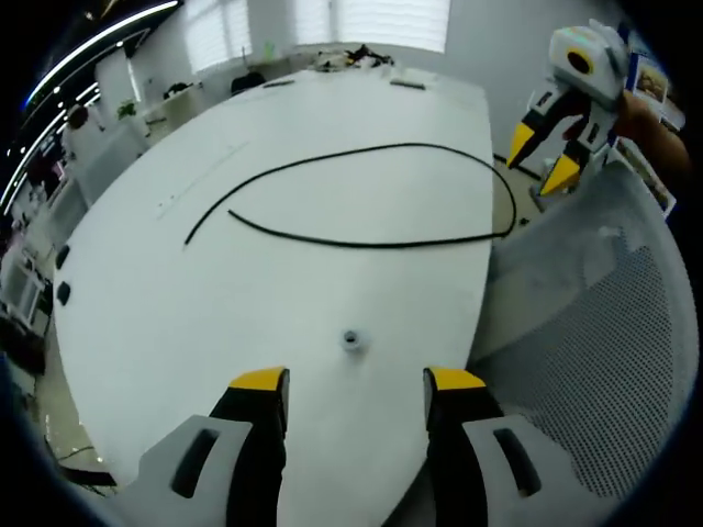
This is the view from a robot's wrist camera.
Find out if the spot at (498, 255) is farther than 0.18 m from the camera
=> Yes
